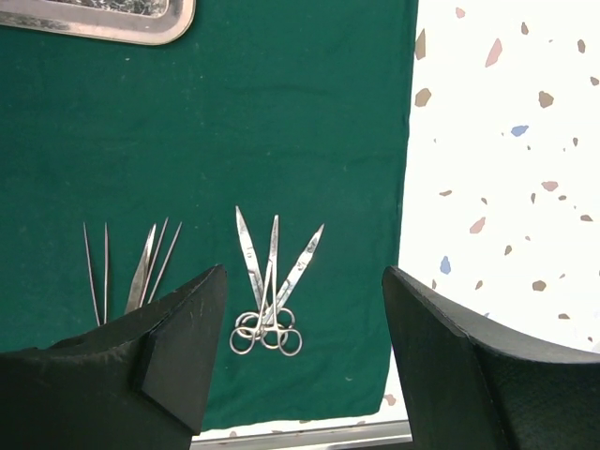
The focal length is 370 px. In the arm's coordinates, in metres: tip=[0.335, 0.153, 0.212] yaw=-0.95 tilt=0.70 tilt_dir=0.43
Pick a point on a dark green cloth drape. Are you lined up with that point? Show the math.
Dark green cloth drape: pixel (272, 112)
Spot straight below the gripper: (272, 210)
Offset right in the picture: about 0.001 m
Offset up in the picture: about 0.088 m
Picture right, in the arm's axes = (cos(yaw), sin(yaw)) = (cos(-0.95), sin(-0.95)) = (0.582, -0.813)
Picture up, in the arm's axes = (-sin(yaw), cos(yaw)) = (0.813, 0.582)
Move = offset right * picture right + offset up * picture up = 0.001 * (0.582, -0.813) + 0.088 * (0.813, 0.582) = (0.072, 0.050) m
Target = tip + move = (0.335, 0.153) + (0.072, 0.050) = (0.407, 0.203) m
Distance to move = sqrt(0.072^2 + 0.050^2) = 0.088 m
Lined up (within 0.02 m)? 0.088 >= 0.02, so no
